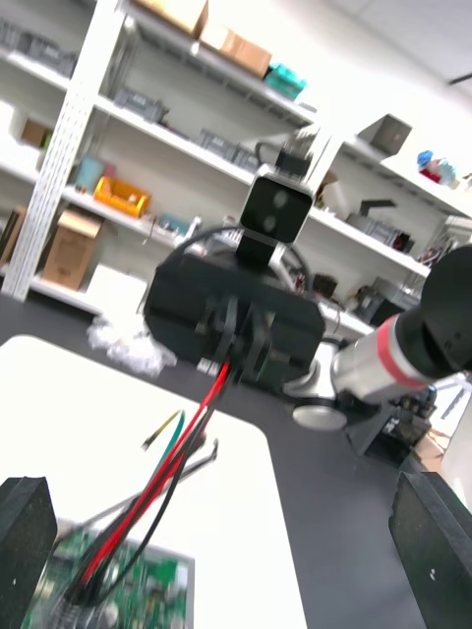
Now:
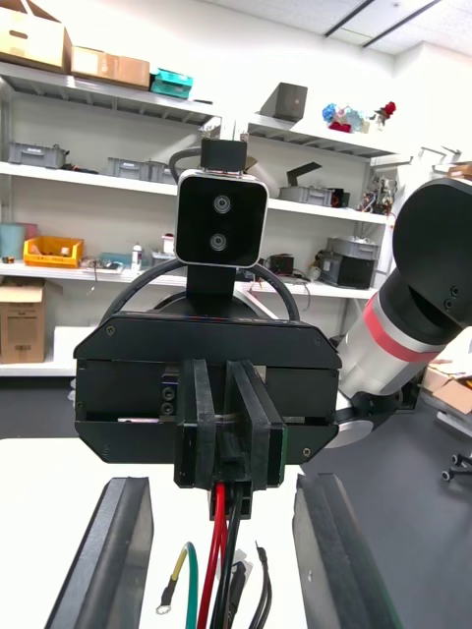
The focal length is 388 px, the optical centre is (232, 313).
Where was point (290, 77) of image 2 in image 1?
[400, 111]
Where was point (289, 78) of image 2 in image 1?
[398, 112]
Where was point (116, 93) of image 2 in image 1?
[231, 73]
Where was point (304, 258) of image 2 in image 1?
[347, 287]
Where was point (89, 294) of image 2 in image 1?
[139, 246]
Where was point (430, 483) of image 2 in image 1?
[384, 540]
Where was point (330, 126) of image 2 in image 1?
[421, 171]
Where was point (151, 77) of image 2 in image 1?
[269, 69]
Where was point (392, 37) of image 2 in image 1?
out of view
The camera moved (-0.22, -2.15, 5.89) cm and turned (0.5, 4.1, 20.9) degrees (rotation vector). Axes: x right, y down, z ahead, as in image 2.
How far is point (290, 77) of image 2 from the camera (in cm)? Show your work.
Match in image 1: (400, 111)
Lens distortion: small
Without the rotation = (400, 111) rotated by (-0.5, -4.1, -20.9) degrees = (288, 79)
Shift in x = 288 - 290 = -2 px, too small to triangulate
Depth ~ 269.3 cm
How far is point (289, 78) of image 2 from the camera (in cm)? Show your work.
Match in image 1: (398, 112)
Lens distortion: small
Without the rotation = (398, 112) rotated by (-0.5, -4.1, -20.9) degrees = (287, 80)
Shift in x = 287 - 289 = -2 px, too small to triangulate
Depth ~ 269.2 cm
